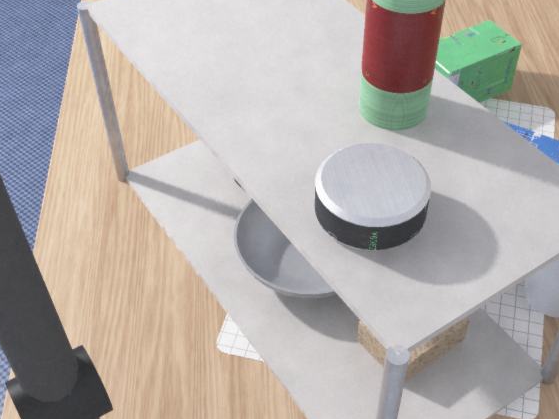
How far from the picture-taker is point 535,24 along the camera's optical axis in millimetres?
1182

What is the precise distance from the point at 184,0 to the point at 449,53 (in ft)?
1.236

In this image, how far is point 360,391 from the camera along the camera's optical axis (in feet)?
2.505

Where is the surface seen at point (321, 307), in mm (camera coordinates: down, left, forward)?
(103, -44, 831)

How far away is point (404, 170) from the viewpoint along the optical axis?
583mm

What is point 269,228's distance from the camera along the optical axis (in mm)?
890

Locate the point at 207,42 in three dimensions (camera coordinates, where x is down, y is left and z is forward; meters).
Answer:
(-0.158, 0.068, 0.751)

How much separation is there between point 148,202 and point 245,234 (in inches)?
5.57

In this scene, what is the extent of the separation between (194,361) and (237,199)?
0.715ft

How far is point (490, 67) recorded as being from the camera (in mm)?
1019

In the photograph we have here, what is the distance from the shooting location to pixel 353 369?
78.0 centimetres

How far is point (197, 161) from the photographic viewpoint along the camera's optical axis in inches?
38.64

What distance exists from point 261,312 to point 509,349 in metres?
0.255

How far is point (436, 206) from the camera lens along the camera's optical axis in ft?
1.988
